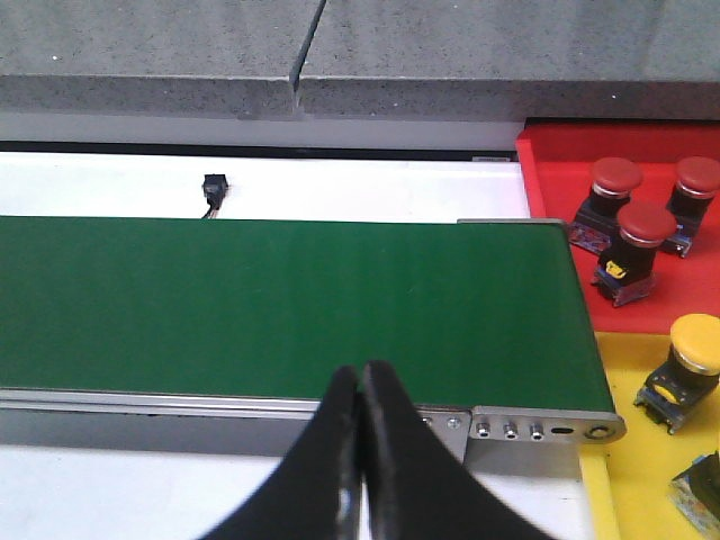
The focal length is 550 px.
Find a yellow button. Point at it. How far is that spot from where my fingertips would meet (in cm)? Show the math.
Where the fingertips would meet: pixel (370, 409), depth ~ 11.7 cm
Yellow button: pixel (691, 348), depth ~ 31.3 cm
Ahead = object depth - fingertip depth = 31.3 - 11.7 = 19.6 cm
Right of the fingertips ~ 18.5 cm
Down from the fingertips ~ 1.9 cm
Total distance = sqrt(ahead**2 + right**2 + down**2) = sqrt(19.6**2 + 18.5**2 + 1.9**2) = 27.0 cm
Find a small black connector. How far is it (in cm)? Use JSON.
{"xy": [212, 189], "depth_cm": 53.6}
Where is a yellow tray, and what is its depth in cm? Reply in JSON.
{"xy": [630, 359], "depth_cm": 38.6}
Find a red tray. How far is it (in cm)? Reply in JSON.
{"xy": [550, 169], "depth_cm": 55.3}
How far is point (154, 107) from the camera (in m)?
0.550
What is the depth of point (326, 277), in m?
0.372
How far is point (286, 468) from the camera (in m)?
0.076
